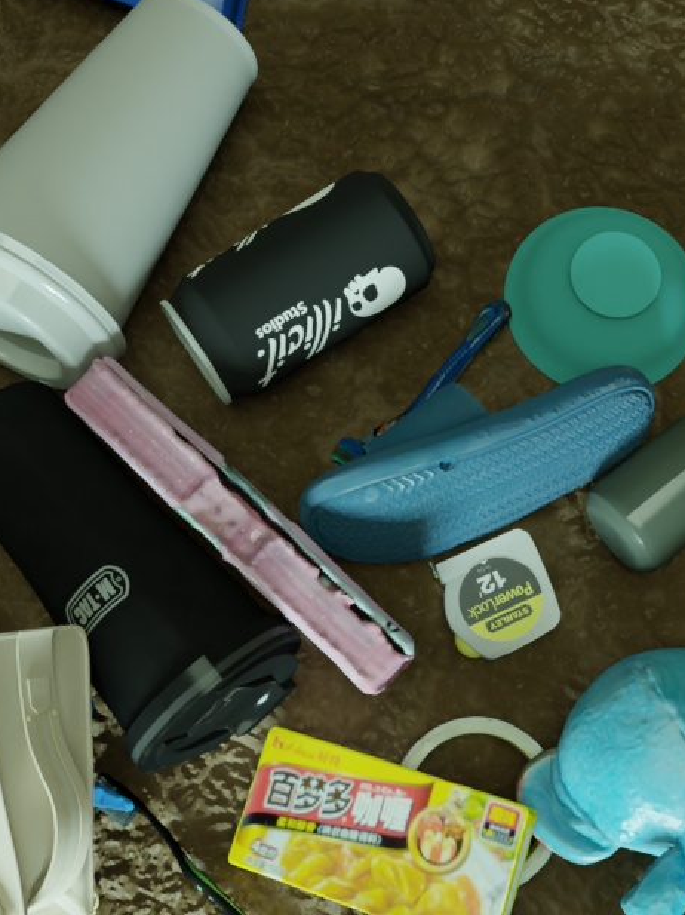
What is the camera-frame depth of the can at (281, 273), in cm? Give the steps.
Edge pixels: (189, 354), (413, 210)
Physical span across the view: about 15.4 cm
Span in pixels = sqrt((413 - 189)^2 + (354 - 210)^2) = 266 px
Focal length: about 1360 px
Depth = focal length * physical span / span in pixels = 1360 * 15.4 / 266 = 78.7 cm
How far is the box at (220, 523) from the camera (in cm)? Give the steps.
Edge pixels: (85, 371), (396, 675)
Physical span across the view: about 23.9 cm
Span in pixels = sqrt((396 - 85)^2 + (675 - 371)^2) = 435 px
Depth = focal length * physical span / span in pixels = 1360 * 23.9 / 435 = 74.7 cm
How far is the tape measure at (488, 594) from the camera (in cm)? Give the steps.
Edge pixels: (474, 546), (518, 649)
Physical span across the view: about 6.4 cm
Span in pixels = sqrt((518 - 474)^2 + (649 - 546)^2) = 112 px
Depth = focal length * physical span / span in pixels = 1360 * 6.4 / 112 = 77.7 cm
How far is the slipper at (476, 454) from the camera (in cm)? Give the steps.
Edge pixels: (304, 530), (655, 407)
Physical span across the view: about 21.0 cm
Span in pixels = sqrt((655 - 304)^2 + (530 - 407)^2) = 372 px
Depth = focal length * physical span / span in pixels = 1360 * 21.0 / 372 = 76.8 cm
